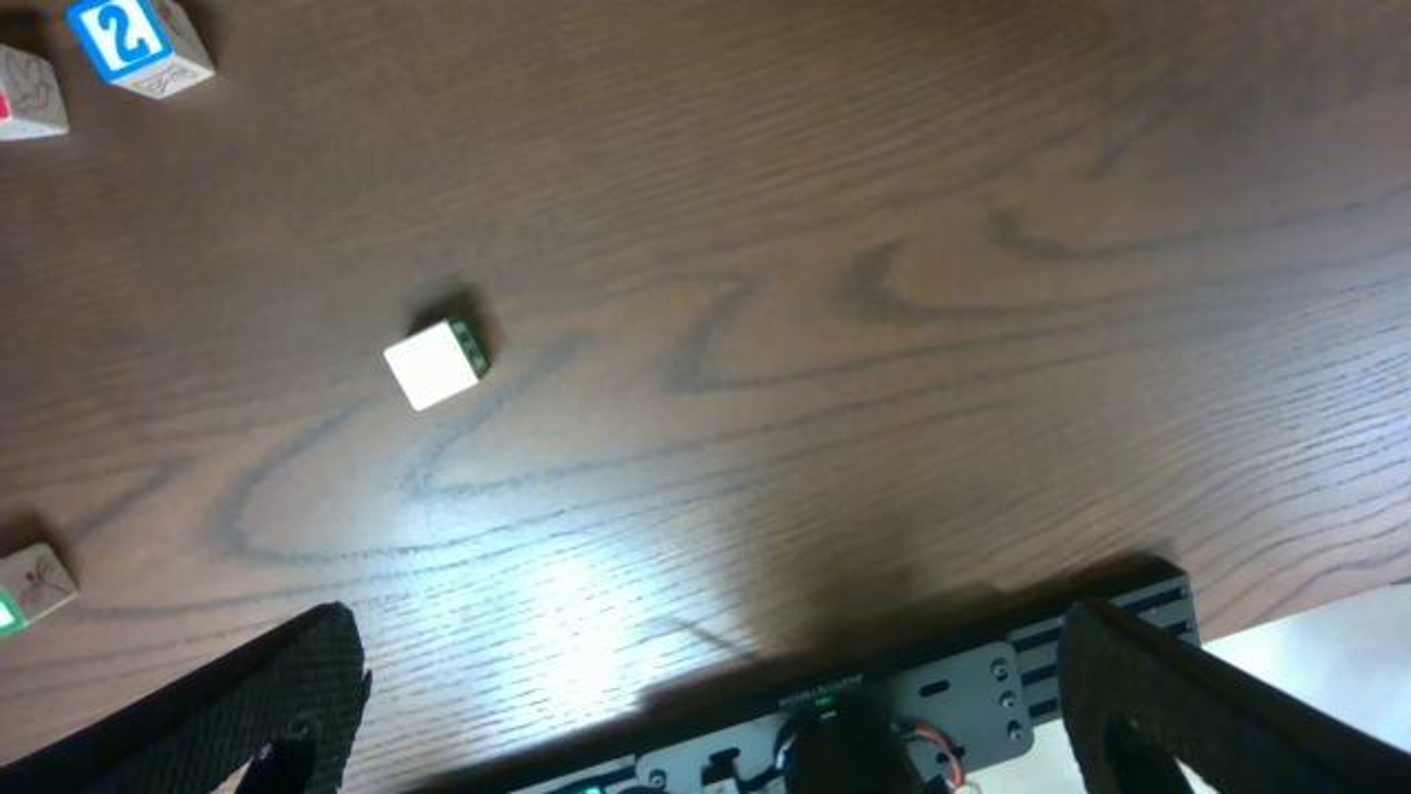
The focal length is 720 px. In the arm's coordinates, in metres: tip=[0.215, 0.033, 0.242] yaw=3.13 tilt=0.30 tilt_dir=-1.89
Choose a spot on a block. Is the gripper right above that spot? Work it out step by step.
Block: pixel (139, 40)
Spot straight below the gripper: (653, 390)
Gap right in the picture ~ -0.199 m
Gap up in the picture ~ 0.144 m
Picture right, in the arm's axes = (cos(yaw), sin(yaw)) = (cos(3.13), sin(3.13)) = (-1.000, 0.012)
Picture up, in the arm's axes = (-sin(yaw), cos(yaw)) = (-0.012, -1.000)
Move = gap right * picture right + gap up * picture up = -0.199 * (-1.000, 0.012) + 0.144 * (-0.012, -1.000) = (0.197, -0.146) m
Target = tip + move = (0.215, 0.033) + (0.197, -0.146) = (0.412, -0.113) m
Length of the move = sqrt(0.197**2 + (-0.146)**2) = 0.245 m
Lined up (within 0.02 m)? 0.245 >= 0.02, so no
